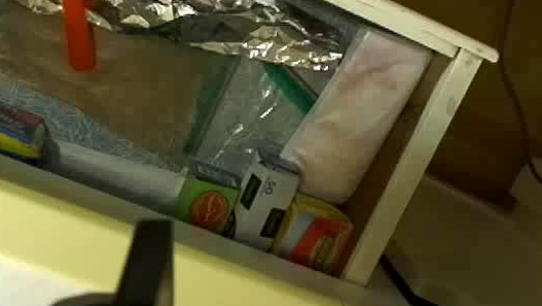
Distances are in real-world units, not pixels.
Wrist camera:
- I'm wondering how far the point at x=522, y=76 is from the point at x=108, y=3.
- 1041 millimetres
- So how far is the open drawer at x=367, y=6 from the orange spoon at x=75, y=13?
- 246 millimetres
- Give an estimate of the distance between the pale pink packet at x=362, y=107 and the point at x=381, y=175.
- 64 millimetres
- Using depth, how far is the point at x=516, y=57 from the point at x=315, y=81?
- 874 millimetres
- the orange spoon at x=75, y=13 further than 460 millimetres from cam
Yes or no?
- yes
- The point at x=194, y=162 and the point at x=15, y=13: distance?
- 207 millimetres
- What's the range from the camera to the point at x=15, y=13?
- 648 millimetres
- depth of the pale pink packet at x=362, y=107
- 696 millimetres
